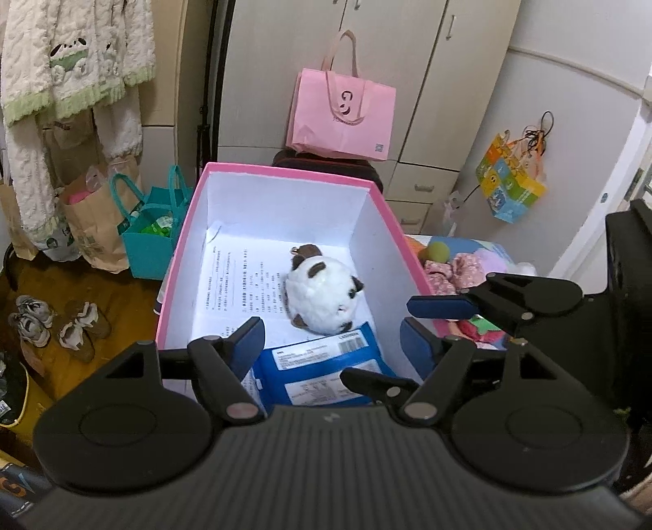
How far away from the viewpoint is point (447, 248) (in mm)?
440

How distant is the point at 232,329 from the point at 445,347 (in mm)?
244

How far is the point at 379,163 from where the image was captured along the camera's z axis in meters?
1.180

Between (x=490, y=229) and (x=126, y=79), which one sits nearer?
(x=126, y=79)

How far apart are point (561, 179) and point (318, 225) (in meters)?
0.883

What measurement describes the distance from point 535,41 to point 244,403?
1.410 metres

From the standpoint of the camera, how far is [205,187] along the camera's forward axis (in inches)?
12.74

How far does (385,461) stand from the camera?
1.81 inches

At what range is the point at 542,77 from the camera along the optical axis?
789 millimetres

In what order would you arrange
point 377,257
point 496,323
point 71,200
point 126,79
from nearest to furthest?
point 496,323 → point 377,257 → point 126,79 → point 71,200

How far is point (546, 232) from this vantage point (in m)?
0.835

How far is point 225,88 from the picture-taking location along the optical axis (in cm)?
84.0

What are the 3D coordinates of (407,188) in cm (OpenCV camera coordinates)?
(34.7, -27.9, 130.2)

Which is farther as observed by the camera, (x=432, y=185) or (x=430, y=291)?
(x=432, y=185)

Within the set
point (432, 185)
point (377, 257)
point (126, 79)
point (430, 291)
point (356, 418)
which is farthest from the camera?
point (432, 185)

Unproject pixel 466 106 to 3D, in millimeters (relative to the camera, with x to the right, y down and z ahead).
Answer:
(571, -602, 1070)

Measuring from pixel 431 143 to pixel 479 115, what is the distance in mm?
270

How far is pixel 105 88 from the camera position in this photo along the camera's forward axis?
572mm

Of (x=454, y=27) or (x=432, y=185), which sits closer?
(x=454, y=27)

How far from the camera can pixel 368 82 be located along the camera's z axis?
0.872 metres

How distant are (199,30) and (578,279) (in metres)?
1.676

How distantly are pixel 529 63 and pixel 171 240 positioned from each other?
4.754 feet

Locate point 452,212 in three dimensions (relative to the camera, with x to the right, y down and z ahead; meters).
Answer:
(0.564, -0.181, 1.314)
